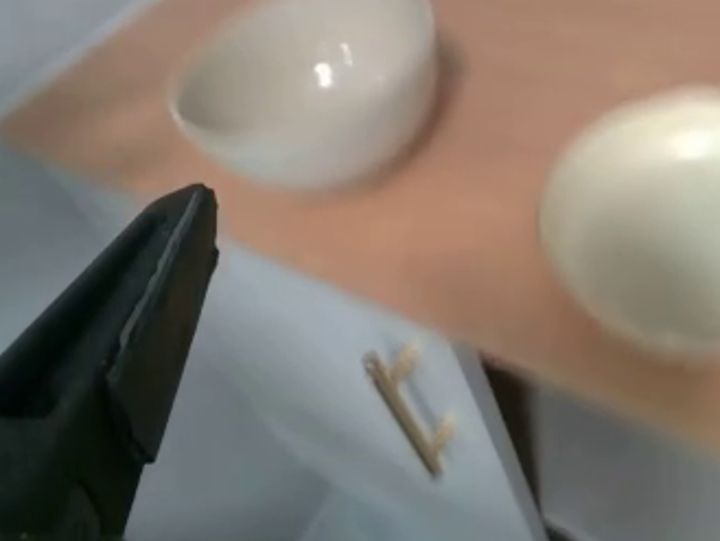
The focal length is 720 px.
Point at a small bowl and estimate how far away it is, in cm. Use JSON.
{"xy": [305, 88], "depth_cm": 42.2}
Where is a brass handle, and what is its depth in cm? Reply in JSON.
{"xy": [388, 375], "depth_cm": 39.5}
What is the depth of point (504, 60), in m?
0.427
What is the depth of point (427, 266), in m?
0.321
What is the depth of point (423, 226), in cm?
34.0
